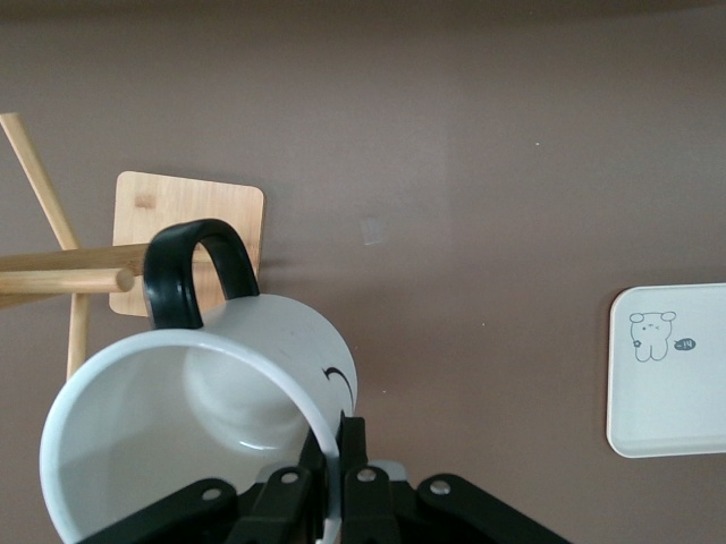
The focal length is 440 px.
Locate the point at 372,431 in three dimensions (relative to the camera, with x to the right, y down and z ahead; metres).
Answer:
(0.007, 0.188, 0.535)

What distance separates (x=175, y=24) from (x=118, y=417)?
469 millimetres

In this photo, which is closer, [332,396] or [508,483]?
[332,396]

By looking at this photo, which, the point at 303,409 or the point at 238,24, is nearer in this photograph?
the point at 303,409

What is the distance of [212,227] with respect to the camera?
15.8 cm

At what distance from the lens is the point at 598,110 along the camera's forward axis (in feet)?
1.66

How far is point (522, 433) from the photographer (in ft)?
1.79

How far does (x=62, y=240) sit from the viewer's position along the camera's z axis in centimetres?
27.4

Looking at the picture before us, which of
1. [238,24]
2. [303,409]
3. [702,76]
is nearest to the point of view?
[303,409]

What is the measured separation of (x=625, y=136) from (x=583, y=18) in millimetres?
142

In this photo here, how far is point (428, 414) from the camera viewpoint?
0.54 meters

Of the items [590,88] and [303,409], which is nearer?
[303,409]

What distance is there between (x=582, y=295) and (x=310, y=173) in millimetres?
356

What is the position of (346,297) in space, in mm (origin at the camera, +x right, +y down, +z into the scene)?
(-23, 24, 516)

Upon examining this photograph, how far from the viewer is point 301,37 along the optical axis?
48.1 centimetres

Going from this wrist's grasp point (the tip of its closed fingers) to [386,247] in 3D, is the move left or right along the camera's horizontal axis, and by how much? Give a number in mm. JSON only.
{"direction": "right", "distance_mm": 33}

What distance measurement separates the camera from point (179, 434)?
0.611 feet

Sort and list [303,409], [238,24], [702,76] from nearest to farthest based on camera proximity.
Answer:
[303,409], [238,24], [702,76]

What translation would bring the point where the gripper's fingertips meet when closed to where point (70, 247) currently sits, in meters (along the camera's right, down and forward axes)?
(-0.177, -0.081, 0.112)

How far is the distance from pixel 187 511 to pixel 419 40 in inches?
20.15

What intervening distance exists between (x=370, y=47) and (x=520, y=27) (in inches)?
6.75

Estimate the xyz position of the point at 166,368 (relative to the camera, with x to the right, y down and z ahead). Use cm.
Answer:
(-8.3, 3.8, 18.2)

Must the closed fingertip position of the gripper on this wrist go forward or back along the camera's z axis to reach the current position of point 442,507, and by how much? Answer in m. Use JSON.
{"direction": "back", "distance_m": 0.062}

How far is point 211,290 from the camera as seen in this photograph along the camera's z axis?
497mm

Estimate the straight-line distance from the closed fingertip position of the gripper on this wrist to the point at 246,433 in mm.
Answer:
68

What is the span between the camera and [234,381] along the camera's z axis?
208mm
